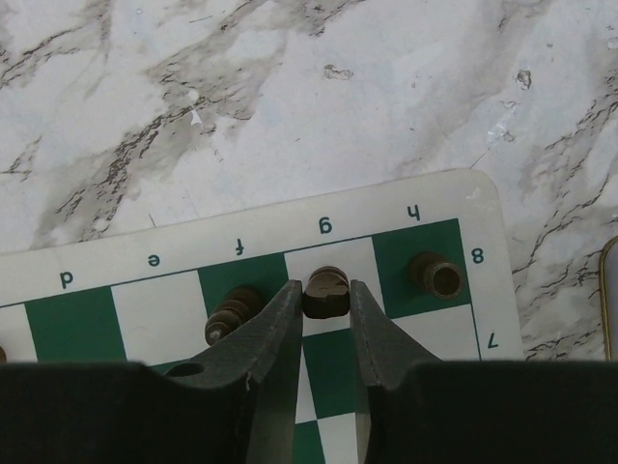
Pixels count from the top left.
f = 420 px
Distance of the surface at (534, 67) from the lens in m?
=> 0.17 m.
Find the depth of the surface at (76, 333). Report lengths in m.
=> 0.18 m.
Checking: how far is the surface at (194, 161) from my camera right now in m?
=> 0.18 m.
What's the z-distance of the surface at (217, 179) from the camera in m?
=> 0.18 m.
